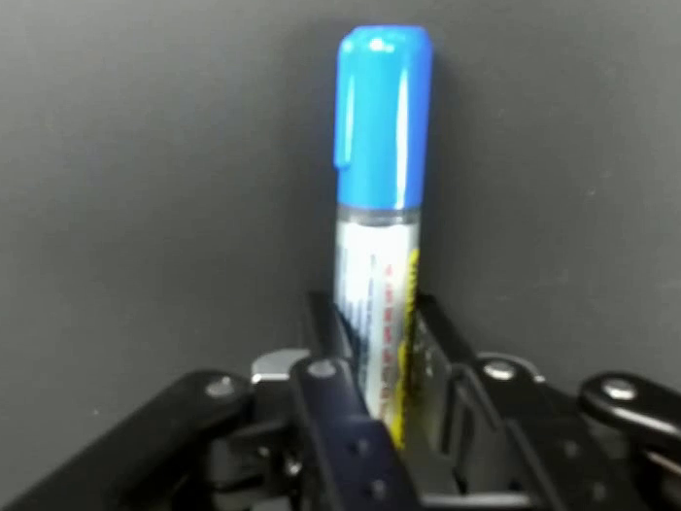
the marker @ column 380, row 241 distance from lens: 15 centimetres
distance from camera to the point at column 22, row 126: 16 centimetres
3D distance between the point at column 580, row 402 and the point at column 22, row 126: 13 centimetres
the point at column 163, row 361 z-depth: 18 centimetres
